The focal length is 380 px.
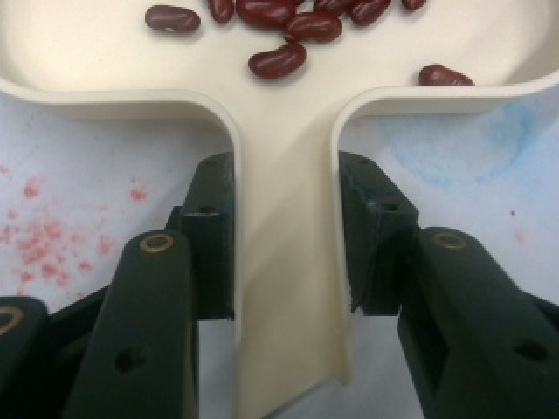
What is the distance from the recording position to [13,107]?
11.4 centimetres

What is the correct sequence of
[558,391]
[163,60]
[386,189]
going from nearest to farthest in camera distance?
[558,391]
[386,189]
[163,60]

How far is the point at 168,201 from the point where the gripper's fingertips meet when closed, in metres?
0.03

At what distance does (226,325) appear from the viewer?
0.323 ft

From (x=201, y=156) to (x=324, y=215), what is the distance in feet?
0.13

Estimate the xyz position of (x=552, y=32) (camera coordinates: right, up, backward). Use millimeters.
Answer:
(76, 50, -109)

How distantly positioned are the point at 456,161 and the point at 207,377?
9.4cm

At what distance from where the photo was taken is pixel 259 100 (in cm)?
10.7

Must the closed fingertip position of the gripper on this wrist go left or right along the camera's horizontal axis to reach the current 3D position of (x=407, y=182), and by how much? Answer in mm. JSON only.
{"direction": "right", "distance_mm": 38}

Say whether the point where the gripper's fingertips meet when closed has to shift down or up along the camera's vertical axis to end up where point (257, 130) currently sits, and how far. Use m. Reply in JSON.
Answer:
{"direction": "up", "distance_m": 0.018}

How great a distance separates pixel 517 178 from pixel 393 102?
50 millimetres

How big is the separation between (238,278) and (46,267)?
6.2 centimetres

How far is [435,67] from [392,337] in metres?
0.08

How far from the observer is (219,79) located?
107 mm

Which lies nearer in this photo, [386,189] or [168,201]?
[386,189]

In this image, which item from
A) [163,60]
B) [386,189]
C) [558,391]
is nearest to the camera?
[558,391]

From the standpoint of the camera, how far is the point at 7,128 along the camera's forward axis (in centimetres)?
11.3

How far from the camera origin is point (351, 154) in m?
0.10

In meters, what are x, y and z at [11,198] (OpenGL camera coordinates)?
(-0.081, 0.003, -0.111)

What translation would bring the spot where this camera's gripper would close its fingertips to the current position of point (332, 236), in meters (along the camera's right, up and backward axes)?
(0.013, -0.011, 0.010)

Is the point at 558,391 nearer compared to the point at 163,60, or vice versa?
the point at 558,391

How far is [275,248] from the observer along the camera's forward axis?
99mm

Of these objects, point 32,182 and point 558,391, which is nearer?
point 558,391

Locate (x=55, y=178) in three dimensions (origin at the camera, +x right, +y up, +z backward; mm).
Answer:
(-68, 9, -112)

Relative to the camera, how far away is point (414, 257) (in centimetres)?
7.2

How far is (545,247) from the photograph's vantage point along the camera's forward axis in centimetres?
11.3

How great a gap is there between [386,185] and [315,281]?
0.03 meters
